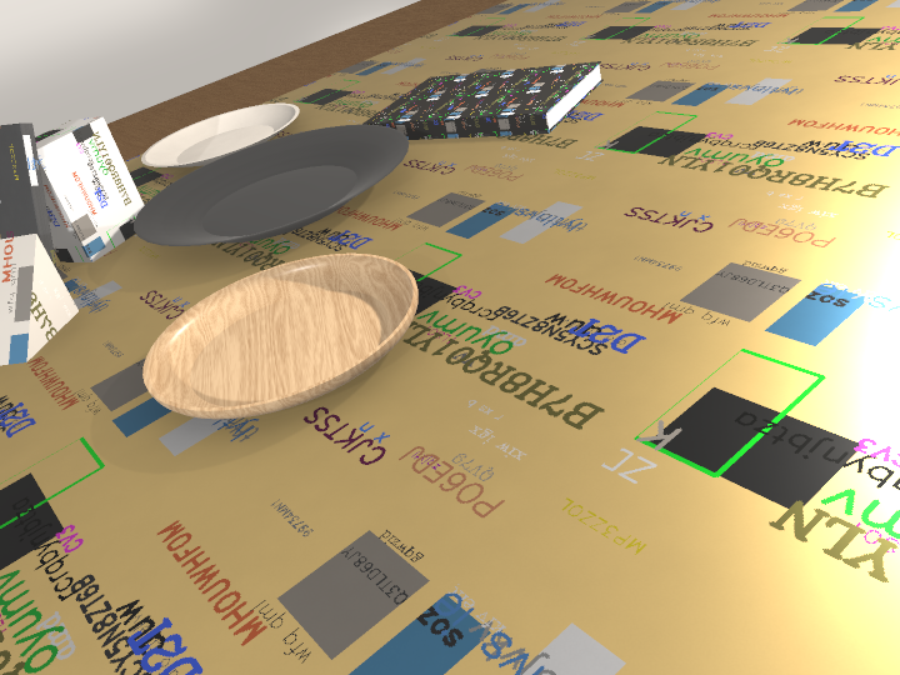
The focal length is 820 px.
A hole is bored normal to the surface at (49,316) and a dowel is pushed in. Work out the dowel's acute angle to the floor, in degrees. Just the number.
0

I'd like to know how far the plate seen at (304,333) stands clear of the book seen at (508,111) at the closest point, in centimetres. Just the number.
23.6

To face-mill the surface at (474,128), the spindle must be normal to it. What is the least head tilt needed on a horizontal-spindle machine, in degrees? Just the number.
0

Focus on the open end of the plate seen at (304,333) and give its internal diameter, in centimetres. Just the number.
15.5

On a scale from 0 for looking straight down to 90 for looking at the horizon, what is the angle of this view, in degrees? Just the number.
59

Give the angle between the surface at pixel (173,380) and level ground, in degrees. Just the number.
24

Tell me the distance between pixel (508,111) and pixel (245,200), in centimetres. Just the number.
23.6

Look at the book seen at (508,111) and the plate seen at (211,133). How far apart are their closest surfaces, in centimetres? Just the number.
10.5

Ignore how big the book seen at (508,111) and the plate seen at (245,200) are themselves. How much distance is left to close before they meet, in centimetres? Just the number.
1.5

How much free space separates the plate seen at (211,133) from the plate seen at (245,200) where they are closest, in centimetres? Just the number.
3.1

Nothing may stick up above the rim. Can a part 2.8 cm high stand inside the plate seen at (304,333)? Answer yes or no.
No.

